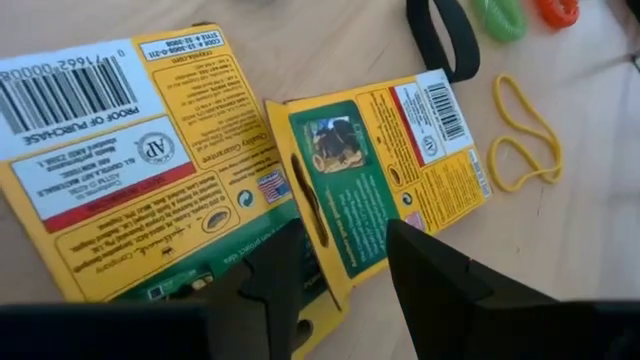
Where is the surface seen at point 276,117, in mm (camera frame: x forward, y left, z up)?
(109, 14, 21)

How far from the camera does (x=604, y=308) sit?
0.04m

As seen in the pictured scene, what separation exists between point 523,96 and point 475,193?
90mm

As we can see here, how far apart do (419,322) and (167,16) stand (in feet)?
0.39

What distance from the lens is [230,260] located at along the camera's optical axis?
3.81 inches

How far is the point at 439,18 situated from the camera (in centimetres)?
17.6

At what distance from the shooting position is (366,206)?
0.402 ft

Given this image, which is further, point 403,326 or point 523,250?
point 523,250

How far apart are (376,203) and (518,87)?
5.68 inches

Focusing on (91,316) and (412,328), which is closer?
(91,316)

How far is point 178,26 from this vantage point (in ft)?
0.35

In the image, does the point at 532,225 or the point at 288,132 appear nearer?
the point at 288,132

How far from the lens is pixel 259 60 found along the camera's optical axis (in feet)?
0.39

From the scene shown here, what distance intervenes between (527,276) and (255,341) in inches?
6.99

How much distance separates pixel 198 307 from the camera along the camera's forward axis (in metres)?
0.04

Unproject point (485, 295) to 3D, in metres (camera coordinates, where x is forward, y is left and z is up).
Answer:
(0.061, -0.031, -0.022)

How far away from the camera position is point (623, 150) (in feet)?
0.87
